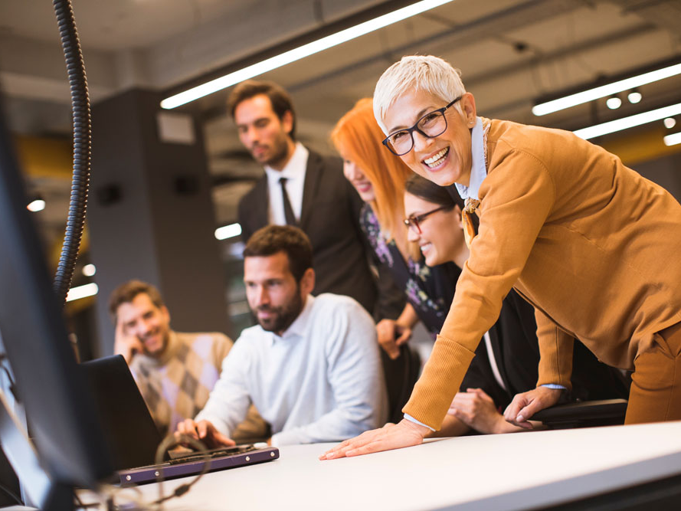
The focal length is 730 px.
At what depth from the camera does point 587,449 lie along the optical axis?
83cm

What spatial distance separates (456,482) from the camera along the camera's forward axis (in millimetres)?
749

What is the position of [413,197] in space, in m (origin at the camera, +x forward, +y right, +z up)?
(2.10, 0.21, 0.17)

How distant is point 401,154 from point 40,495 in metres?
1.02

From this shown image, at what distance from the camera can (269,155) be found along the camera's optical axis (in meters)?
3.18

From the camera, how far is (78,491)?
3.37 ft

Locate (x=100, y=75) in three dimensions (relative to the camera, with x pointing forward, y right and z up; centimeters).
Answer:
(681, -224, 168)

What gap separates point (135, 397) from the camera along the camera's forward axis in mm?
1426

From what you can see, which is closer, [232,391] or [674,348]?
[674,348]

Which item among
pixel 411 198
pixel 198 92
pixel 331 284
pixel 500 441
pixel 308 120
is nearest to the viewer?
pixel 500 441

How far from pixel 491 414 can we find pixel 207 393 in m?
1.76

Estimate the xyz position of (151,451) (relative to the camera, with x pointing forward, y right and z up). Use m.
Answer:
(1.44, -0.38, -0.39)

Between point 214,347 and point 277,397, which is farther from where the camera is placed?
point 214,347

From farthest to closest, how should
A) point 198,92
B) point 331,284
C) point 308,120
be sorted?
point 308,120 > point 198,92 > point 331,284

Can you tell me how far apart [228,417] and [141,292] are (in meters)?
1.24

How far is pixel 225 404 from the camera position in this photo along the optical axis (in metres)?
2.44

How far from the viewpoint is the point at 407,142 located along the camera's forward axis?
1.49 meters

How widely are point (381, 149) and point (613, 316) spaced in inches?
43.1

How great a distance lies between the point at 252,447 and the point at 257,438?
3.57ft

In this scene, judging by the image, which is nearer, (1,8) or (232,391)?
(232,391)

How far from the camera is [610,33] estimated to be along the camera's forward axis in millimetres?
8115

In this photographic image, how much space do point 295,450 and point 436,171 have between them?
2.26 ft

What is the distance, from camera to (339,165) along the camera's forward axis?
3.13 m
